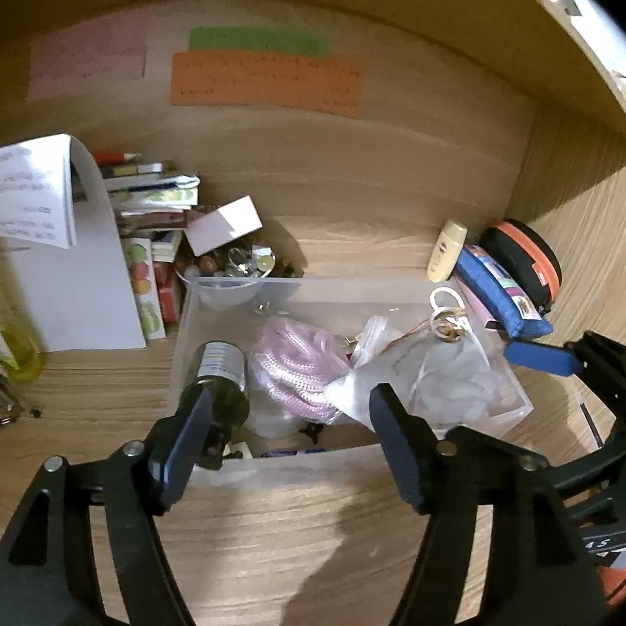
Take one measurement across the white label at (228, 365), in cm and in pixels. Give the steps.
Actual size ≈ 2.7 cm
Edges: (202, 356), (244, 371)
Size in the image = sqrt((244 - 202)^2 + (371 - 356)^2) = 45 px
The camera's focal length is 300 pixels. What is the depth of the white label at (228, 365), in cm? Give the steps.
Depth = focal length * actual size / size in the image = 300 * 2.7 / 45 = 18.0 cm
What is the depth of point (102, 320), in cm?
24.1
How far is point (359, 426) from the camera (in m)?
0.237
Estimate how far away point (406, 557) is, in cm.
15.0
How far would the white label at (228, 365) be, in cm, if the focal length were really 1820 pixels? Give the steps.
Depth = focal length * actual size / size in the image = 1820 * 2.7 / 45 = 109.2 cm
